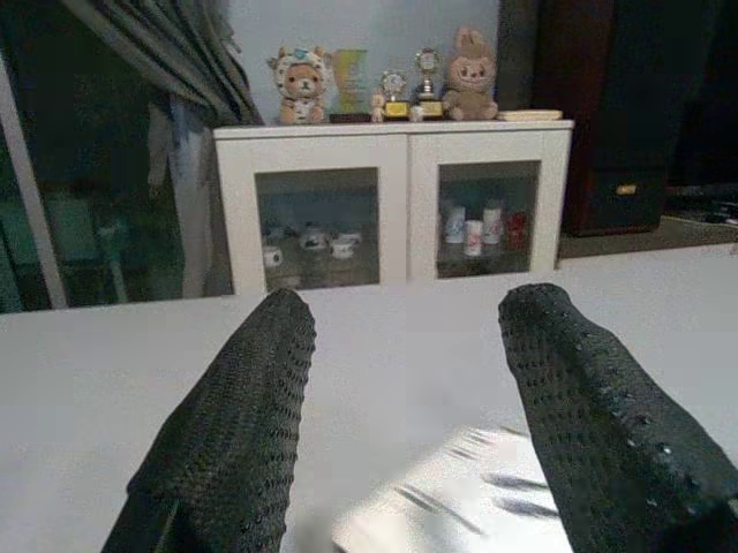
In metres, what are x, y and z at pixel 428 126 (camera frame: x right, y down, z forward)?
(0.113, -0.297, 0.929)

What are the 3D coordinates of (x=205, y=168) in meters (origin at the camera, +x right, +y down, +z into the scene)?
(-0.406, -0.264, 1.150)

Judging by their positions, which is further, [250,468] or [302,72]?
[302,72]

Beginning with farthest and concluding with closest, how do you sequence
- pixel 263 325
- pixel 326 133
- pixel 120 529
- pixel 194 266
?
pixel 194 266
pixel 326 133
pixel 263 325
pixel 120 529

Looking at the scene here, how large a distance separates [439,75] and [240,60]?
0.491 metres

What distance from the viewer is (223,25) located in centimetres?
103.5

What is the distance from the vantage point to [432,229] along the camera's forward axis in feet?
3.255

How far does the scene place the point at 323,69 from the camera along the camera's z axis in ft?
3.459

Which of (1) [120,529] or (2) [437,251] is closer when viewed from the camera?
(1) [120,529]

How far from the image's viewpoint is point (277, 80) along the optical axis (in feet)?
3.404

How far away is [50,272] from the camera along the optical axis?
3.844ft

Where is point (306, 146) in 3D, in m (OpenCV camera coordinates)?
(-0.123, -0.244, 0.885)

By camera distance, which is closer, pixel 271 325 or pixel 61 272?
pixel 271 325

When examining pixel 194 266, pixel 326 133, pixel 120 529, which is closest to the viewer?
pixel 120 529

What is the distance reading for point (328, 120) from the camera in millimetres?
1122

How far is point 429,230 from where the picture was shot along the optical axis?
99.0 cm

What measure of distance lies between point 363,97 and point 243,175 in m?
0.420

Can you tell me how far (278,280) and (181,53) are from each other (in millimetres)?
544

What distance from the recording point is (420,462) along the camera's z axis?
10.90 inches

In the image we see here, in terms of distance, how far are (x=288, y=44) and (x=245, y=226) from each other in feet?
1.673

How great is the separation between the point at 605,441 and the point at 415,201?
0.920m

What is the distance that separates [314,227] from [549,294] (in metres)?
0.899

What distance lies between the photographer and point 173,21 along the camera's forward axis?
991 mm
